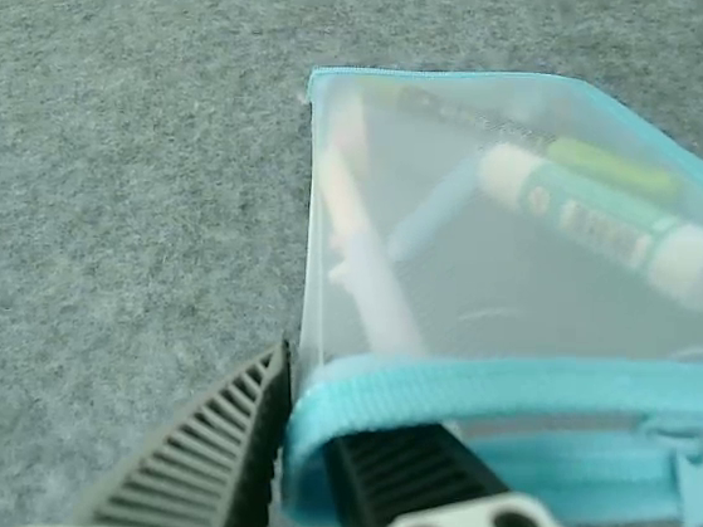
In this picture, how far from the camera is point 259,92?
It's about 257 mm away.
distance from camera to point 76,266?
It's roughly 227 mm from the lens.
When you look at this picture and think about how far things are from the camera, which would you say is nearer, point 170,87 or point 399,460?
I'd say point 399,460.
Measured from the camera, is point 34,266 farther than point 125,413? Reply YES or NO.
YES.
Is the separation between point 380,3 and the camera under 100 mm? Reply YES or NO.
NO.
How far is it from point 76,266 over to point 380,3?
About 183 mm apart.
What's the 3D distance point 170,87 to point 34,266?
About 100 mm apart.
